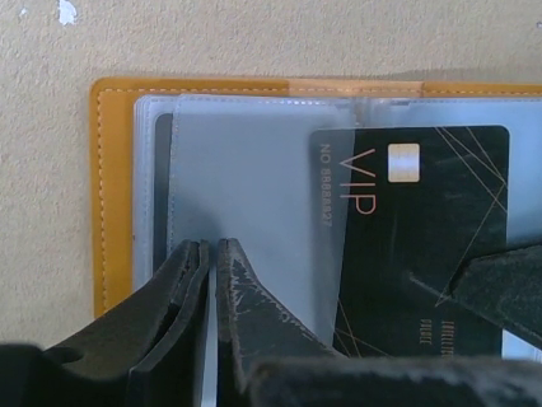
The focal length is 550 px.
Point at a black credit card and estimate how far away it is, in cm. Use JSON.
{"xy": [412, 181], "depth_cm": 16.7}
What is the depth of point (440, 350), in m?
0.17
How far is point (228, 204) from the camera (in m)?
0.16
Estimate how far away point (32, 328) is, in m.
0.16
